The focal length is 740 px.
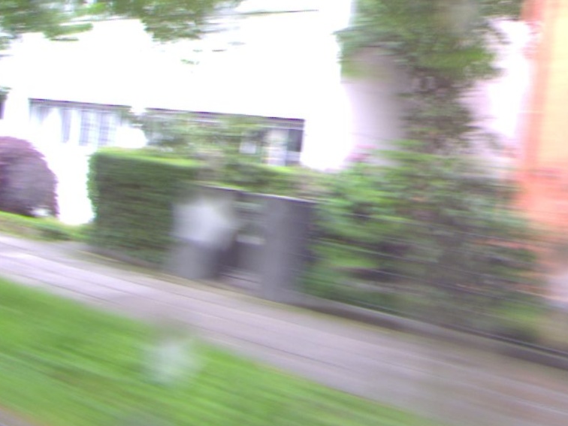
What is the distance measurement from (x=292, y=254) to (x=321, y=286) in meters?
0.60

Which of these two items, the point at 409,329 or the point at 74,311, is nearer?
the point at 74,311

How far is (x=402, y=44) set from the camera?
146 inches

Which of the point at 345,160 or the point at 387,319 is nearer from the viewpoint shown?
the point at 387,319

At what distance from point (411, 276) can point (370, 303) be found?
75 centimetres

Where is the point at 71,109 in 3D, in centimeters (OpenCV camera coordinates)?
(-647, -315, 2523)

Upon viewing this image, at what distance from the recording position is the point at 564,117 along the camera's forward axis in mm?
12117

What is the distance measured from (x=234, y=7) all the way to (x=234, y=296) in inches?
178

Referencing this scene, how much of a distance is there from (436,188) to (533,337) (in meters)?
5.22

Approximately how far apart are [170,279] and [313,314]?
2.99 meters

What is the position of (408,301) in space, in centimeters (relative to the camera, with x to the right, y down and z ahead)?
(172, 118, 1012)

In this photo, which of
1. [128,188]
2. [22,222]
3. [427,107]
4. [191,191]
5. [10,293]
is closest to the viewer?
[427,107]

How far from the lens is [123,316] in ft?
27.8

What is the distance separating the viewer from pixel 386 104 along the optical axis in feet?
58.4

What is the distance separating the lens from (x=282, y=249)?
987cm

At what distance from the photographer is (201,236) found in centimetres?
1119

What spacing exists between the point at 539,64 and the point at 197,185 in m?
6.13

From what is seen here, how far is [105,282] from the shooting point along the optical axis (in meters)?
10.8

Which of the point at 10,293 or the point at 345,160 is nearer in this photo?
the point at 10,293

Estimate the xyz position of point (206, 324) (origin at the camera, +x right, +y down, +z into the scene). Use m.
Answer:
(-0.80, 1.16, 8.37)

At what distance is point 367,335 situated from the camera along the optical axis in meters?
8.32

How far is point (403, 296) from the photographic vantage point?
1068 centimetres

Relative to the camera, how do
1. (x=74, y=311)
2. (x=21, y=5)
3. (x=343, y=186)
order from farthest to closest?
(x=343, y=186)
(x=21, y=5)
(x=74, y=311)
